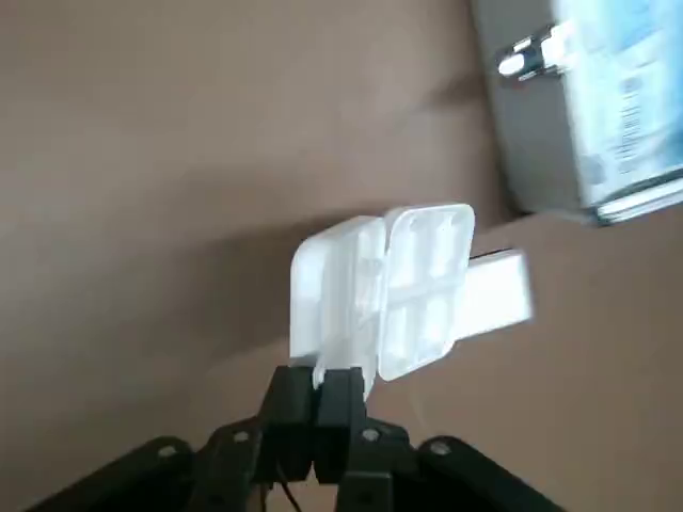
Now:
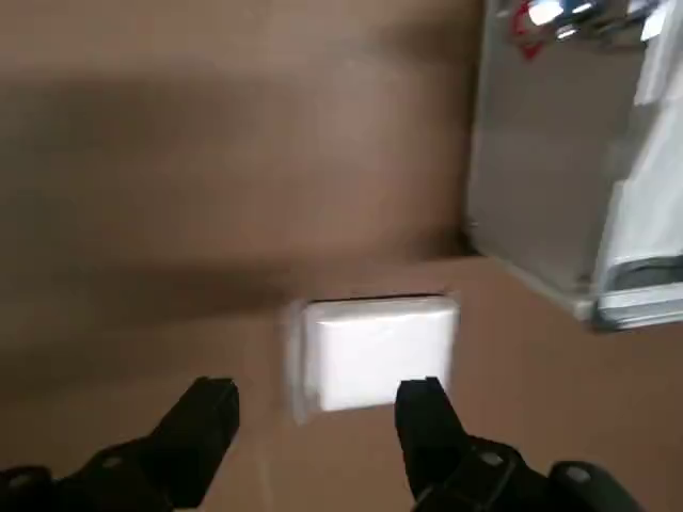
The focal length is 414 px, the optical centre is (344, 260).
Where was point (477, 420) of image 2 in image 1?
[566, 341]
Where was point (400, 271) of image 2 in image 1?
[476, 238]
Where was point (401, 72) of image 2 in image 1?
[444, 114]
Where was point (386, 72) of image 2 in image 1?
[435, 116]
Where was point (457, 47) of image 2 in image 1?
[474, 89]
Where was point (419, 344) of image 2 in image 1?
[503, 283]
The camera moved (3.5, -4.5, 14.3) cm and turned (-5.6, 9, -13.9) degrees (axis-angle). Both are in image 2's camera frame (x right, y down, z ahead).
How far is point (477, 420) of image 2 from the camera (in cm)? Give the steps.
In image 1: (566, 341)
Lens distortion: small
Corrected for the turn = (566, 341) rotated by (5.6, -9, 13.9) degrees = (467, 335)
Shift in y = 335 - 420 = -85 px
Pixels from centre = 335 - 260 = 75 px
Depth = (focal length * move down - pixels from centre * move ahead) / shift = (414 * (-4.5) - 75 * 14.3) / (-85) = (-1863 - 1072.5) / (-85) = -2935.5 / (-85) = 34.5 cm
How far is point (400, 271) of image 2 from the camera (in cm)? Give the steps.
In image 1: (476, 238)
Lens distortion: small
Corrected for the turn = (476, 238) rotated by (5.6, -9, 13.9) degrees = (415, 223)
Shift in y = 223 - 271 = -48 px
Pixels from centre = 223 - 260 = -37 px
Depth = (focal length * move down - pixels from centre * move ahead) / shift = (414 * (-4.5) - (-37) * 14.3) / (-48) = (-1863 - (-529.1)) / (-48) = -1333.9 / (-48) = 27.8 cm
